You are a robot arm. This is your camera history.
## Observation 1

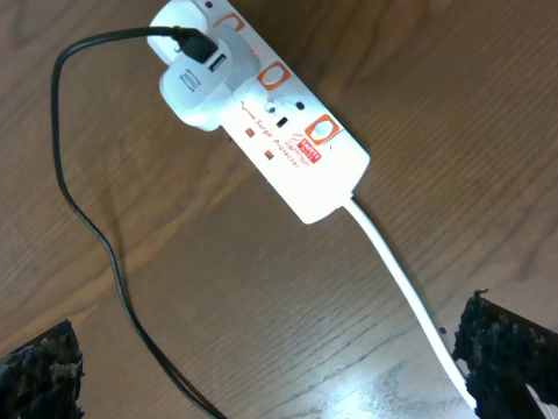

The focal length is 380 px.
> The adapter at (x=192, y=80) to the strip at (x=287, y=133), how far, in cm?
Approximately 7.5 centimeters.
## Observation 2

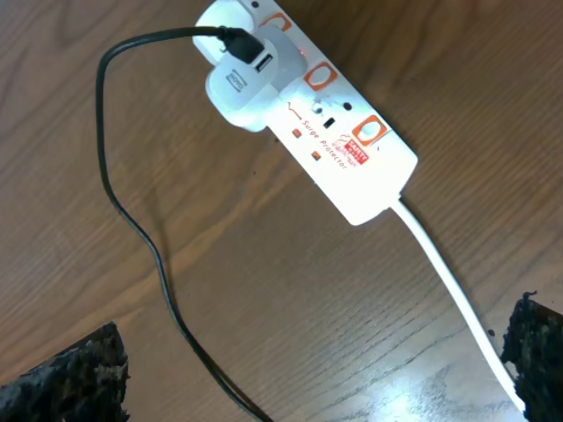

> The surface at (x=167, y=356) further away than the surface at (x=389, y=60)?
Yes.
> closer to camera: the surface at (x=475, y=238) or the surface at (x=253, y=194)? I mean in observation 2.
The surface at (x=475, y=238).
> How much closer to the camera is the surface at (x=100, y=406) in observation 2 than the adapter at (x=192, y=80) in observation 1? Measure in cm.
16.0 centimeters.
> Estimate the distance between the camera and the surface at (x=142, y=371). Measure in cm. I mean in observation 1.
Approximately 32.5 centimeters.
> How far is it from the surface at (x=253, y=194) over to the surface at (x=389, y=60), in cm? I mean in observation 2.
Approximately 14.8 centimeters.
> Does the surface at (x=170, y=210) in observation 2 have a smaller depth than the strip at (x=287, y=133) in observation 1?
No.
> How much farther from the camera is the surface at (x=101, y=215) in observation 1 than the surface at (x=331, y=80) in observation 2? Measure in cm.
6.3 centimeters.
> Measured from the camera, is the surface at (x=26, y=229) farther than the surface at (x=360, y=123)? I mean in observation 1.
Yes.
